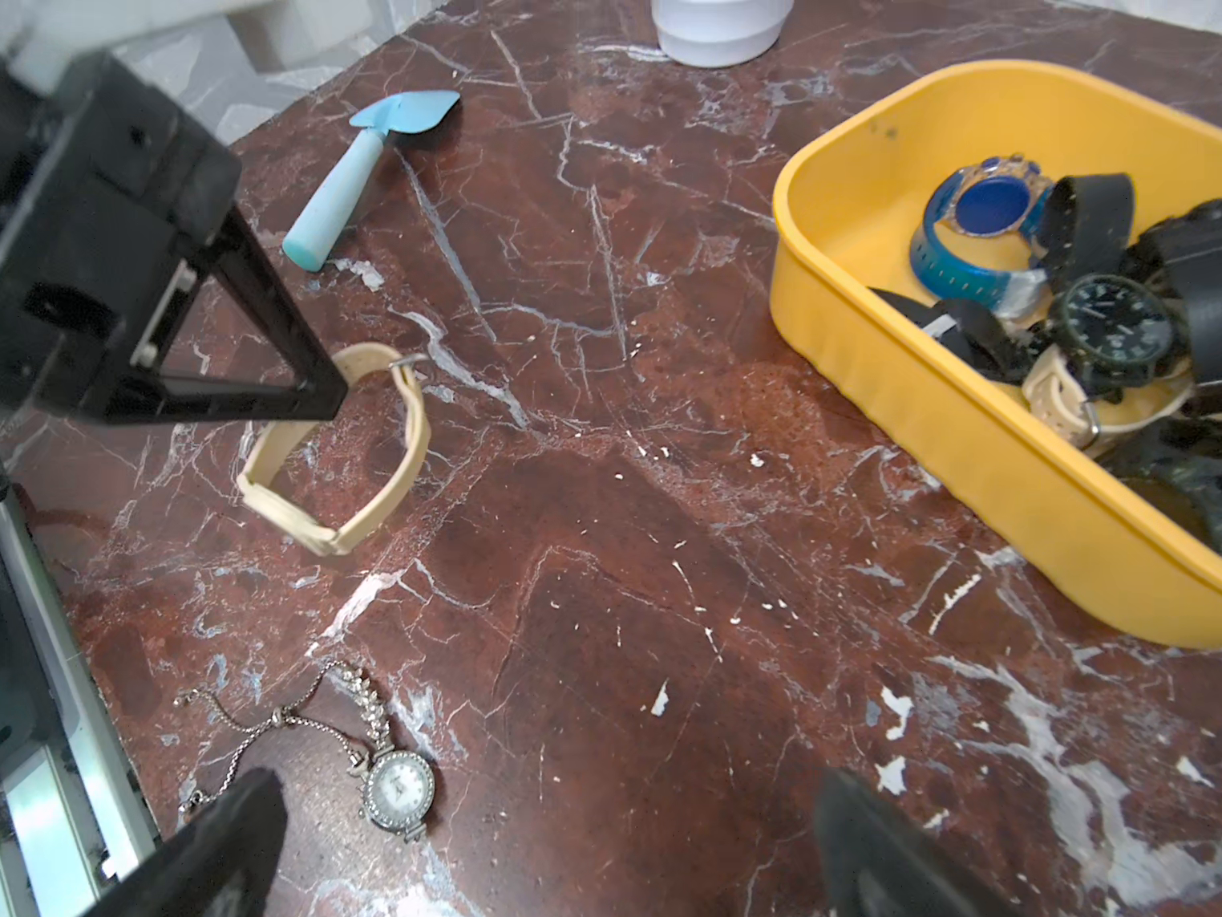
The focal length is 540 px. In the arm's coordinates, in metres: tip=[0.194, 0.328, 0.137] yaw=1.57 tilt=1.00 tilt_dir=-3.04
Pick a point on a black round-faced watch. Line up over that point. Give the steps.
Black round-faced watch: pixel (1110, 322)
Where the gripper would land: (599, 811)
Gap right in the picture ~ 0.212 m
Gap up in the picture ~ 0.159 m
Picture right, in the arm's axes = (cos(yaw), sin(yaw)) = (cos(1.57), sin(1.57)) = (0.001, 1.000)
Picture up, in the arm's axes = (-sin(yaw), cos(yaw)) = (-1.000, 0.001)
Move = gap right * picture right + gap up * picture up = 0.212 * (0.001, 1.000) + 0.159 * (-1.000, 0.001) = (-0.159, 0.212) m
Goal = tip + move = (0.194, 0.328) + (-0.159, 0.212) = (0.035, 0.540) m
Distance to move = sqrt((-0.159)**2 + 0.212**2) = 0.265 m
Lined up before moving (within 0.02 m)? 0.265 >= 0.02, so no
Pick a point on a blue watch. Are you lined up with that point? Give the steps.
Blue watch: pixel (988, 202)
Where the gripper would land: (599, 811)
Gap right in the picture ~ 0.209 m
Gap up in the picture ~ 0.252 m
Picture right, in the arm's axes = (cos(yaw), sin(yaw)) = (cos(1.57), sin(1.57)) = (0.001, 1.000)
Picture up, in the arm's axes = (-sin(yaw), cos(yaw)) = (-1.000, 0.001)
Move = gap right * picture right + gap up * picture up = 0.209 * (0.001, 1.000) + 0.252 * (-1.000, 0.001) = (-0.252, 0.209) m
Goal = tip + move = (0.194, 0.328) + (-0.252, 0.209) = (-0.058, 0.537) m
Distance to move = sqrt((-0.252)**2 + 0.209**2) = 0.327 m
Lined up (within 0.02 m)? 0.327 >= 0.02, so no
